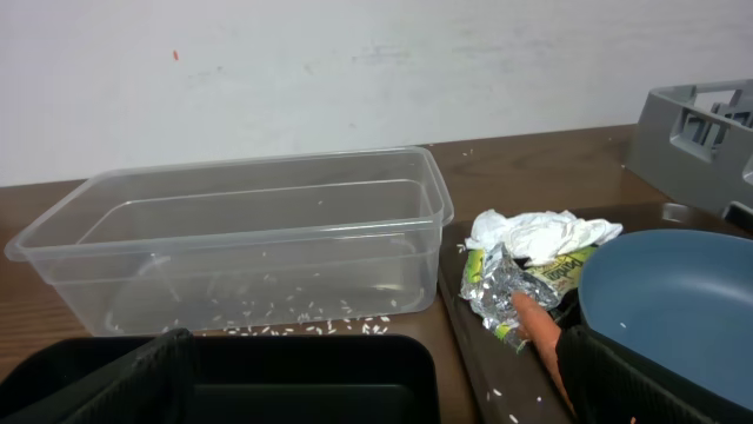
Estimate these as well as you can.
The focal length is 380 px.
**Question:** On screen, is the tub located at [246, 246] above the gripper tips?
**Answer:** Yes.

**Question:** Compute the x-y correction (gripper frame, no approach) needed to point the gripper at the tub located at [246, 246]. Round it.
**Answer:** Left: 0.09 metres, down: 0.07 metres.

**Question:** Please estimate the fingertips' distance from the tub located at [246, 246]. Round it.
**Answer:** 0.19 metres.

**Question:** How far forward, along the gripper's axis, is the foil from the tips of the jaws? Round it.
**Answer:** 0.18 metres.

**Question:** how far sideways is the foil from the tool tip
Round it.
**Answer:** Right: 0.09 metres.

